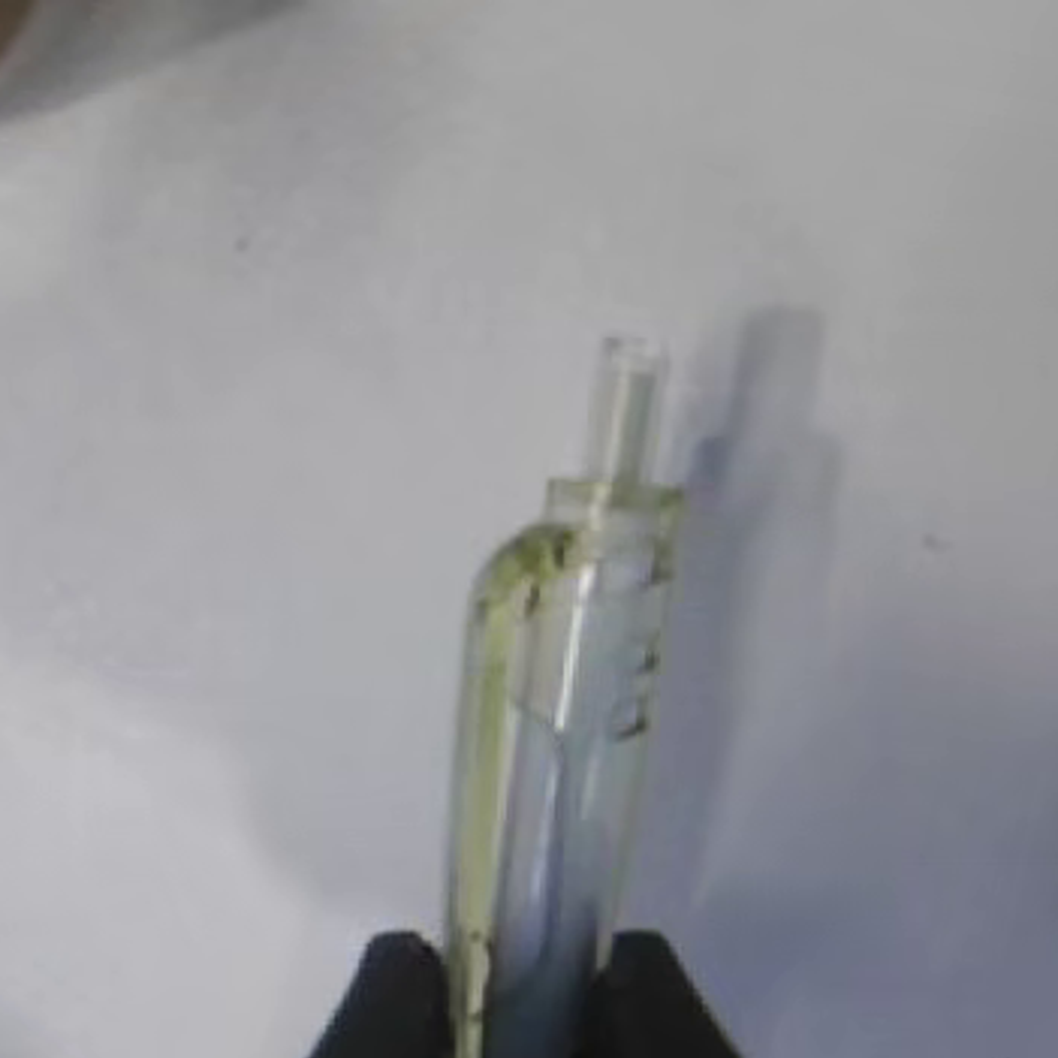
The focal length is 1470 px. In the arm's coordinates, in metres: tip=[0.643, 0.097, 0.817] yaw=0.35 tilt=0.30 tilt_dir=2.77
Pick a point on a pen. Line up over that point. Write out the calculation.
Pen: pixel (550, 755)
Going straight down, the gripper lands at: (550, 885)
Error right in the image ≈ 0.002 m
Error up in the image ≈ 0.017 m
Image right, in the arm's axes = (cos(yaw), sin(yaw)) = (cos(0.35), sin(0.35)) = (0.939, 0.343)
Image up, in the arm's axes = (-sin(yaw), cos(yaw)) = (-0.343, 0.939)
Move = error right * image right + error up * image up = 0.002 * (0.939, 0.343) + 0.017 * (-0.343, 0.939) = (-0.004, 0.017) m
New position = tip + move = (0.643, 0.097) + (-0.004, 0.017) = (0.639, 0.114) m
Length of the move = sqrt((-0.004)^2 + 0.017^2) = 0.017 m
Already lined up (within 0.02 m)? 0.017 < 0.02, so yes
